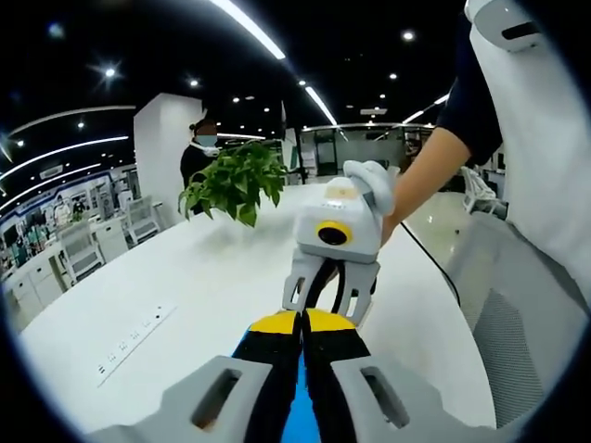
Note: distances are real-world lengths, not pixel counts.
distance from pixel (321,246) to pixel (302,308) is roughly 6 cm
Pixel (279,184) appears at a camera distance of 67 cm.
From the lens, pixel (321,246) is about 16 cm away.
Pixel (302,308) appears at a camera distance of 16 cm.
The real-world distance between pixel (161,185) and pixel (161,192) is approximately 11 cm.
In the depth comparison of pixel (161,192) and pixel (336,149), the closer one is pixel (161,192).
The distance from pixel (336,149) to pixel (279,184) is 531 cm.
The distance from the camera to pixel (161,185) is 255 cm.
